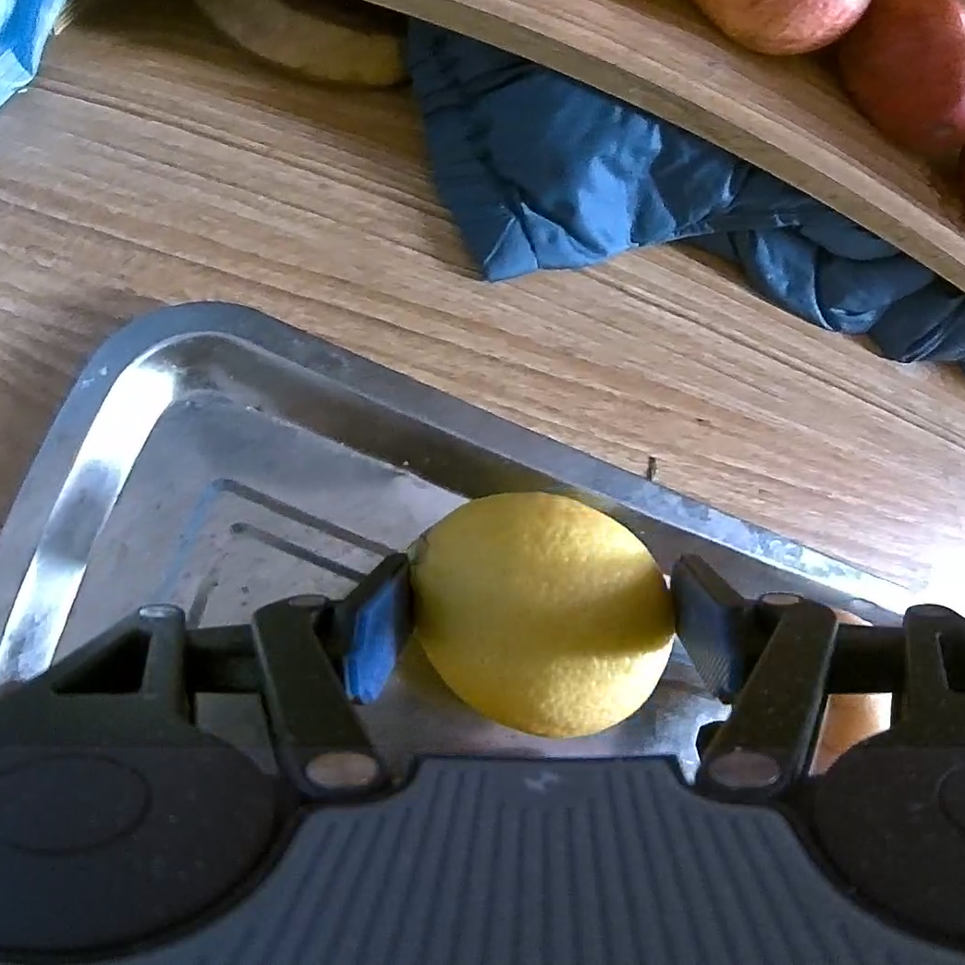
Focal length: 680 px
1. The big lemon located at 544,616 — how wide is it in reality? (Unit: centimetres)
5.0 cm.
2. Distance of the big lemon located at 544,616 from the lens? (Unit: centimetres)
12.0 cm.
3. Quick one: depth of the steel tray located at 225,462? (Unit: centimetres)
16.3 cm.
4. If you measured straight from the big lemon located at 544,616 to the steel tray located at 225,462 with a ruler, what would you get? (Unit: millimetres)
96 mm.
